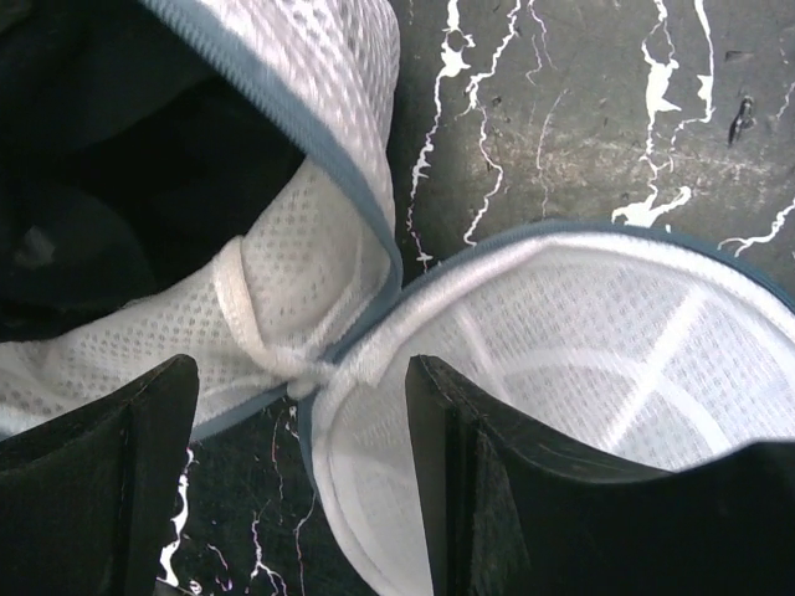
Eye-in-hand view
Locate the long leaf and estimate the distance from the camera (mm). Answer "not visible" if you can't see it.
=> not visible
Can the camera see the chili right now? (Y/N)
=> N
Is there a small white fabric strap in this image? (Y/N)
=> Y
